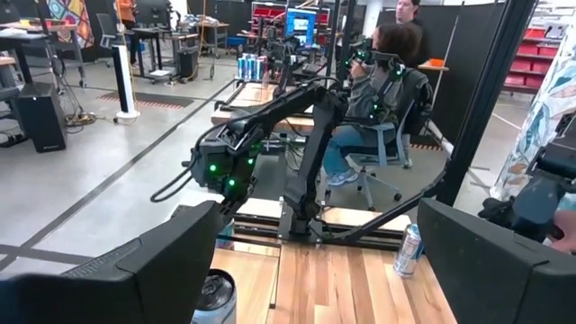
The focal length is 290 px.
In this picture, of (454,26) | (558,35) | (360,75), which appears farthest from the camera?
(558,35)

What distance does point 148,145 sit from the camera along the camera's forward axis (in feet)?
10.833

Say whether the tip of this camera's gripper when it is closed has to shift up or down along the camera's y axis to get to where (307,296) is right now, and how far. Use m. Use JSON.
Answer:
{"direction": "down", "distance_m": 0.290}

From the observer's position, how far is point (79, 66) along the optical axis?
197.03 inches

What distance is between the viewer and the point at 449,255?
8.6cm

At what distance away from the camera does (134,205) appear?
7.609 feet

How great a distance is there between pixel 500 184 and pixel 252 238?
2.916m

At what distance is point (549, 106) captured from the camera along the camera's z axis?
2299mm

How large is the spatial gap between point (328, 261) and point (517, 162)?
8.735 feet

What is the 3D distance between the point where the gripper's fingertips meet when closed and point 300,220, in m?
0.736

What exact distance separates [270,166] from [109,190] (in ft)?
4.699

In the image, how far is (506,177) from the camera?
273.9 centimetres

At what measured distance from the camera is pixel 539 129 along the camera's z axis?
2.363 meters

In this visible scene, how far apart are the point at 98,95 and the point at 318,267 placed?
207.05 inches

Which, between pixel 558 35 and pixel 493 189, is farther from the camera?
pixel 558 35

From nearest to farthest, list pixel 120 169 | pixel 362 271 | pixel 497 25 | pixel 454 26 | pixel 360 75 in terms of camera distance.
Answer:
pixel 497 25
pixel 362 271
pixel 360 75
pixel 120 169
pixel 454 26

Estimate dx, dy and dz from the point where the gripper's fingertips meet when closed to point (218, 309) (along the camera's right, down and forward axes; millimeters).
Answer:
(-85, 132, 194)

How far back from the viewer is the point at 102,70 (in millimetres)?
5667

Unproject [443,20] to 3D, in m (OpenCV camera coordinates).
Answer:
(2.063, -1.941, 3.883)

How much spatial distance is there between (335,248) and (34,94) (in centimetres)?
340.5

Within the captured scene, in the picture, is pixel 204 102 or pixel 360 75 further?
pixel 204 102

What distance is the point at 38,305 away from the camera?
0.127ft

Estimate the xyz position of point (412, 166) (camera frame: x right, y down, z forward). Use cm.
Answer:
(136.4, 2.7, 323.0)

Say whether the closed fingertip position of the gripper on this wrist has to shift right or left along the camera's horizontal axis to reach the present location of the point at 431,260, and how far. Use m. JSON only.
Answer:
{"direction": "right", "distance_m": 0.037}

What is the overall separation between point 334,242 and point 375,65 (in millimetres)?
1469

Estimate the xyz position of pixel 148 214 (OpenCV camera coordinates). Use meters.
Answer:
(-1.083, 0.385, 2.232)

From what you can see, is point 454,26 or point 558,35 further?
point 558,35
